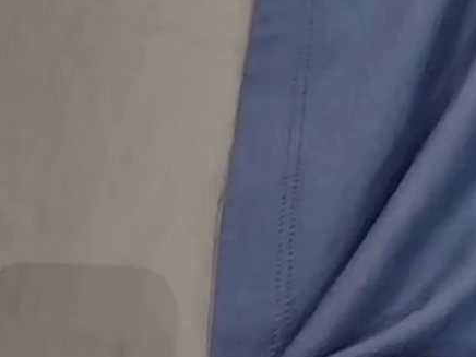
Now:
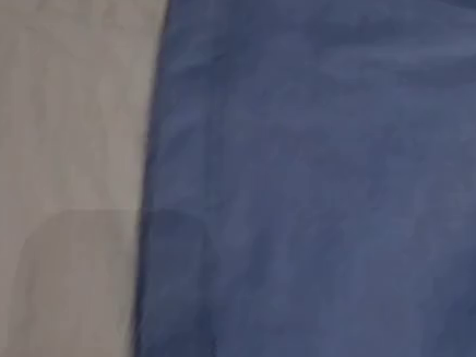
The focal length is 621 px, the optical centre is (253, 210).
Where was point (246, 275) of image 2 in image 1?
out of view
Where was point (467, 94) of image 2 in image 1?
out of view
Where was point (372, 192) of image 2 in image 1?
out of view
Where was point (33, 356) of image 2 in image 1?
out of view
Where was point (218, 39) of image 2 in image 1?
out of view
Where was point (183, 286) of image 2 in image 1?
out of view
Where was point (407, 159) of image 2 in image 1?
out of view
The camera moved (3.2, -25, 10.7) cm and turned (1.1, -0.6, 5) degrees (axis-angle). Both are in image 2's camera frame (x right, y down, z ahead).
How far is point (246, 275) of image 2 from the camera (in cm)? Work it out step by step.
Same point in image 1: out of view, so can't triangulate
Depth by eye: about 17.3 cm
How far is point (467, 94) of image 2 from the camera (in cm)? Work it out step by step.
Same point in image 1: out of view, so can't triangulate
Depth by eye: about 21.1 cm
